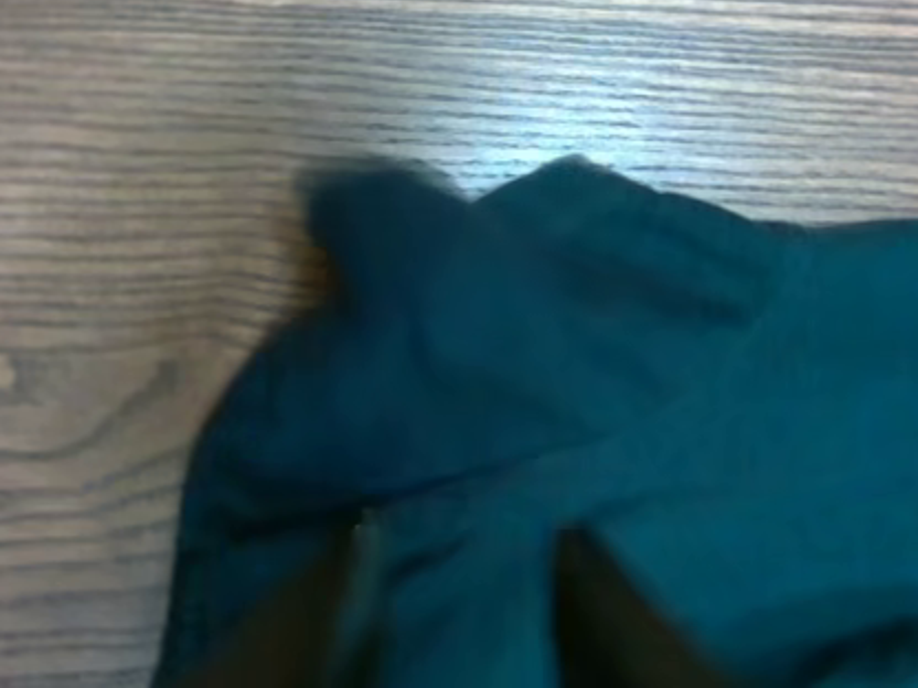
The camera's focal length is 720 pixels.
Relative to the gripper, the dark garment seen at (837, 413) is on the right.
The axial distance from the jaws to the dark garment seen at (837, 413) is 3 in.
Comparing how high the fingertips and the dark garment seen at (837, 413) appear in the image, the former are lower.
